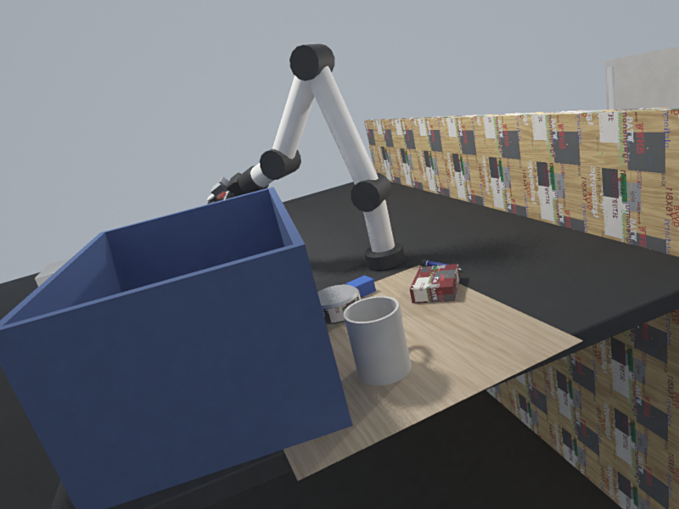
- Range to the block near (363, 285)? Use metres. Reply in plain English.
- Measured from the camera, the block near (363, 285) is 0.860m away.
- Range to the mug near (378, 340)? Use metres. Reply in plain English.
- Measured from the camera, the mug near (378, 340) is 0.582m away.
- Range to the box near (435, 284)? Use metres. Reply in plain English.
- Measured from the camera, the box near (435, 284) is 0.781m away.
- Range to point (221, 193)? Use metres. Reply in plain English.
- Measured from the camera, point (221, 193) is 1.121m away.
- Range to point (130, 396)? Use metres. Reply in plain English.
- Measured from the camera, point (130, 396) is 0.480m away.
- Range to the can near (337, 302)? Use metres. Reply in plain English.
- Measured from the camera, the can near (337, 302) is 0.782m away.
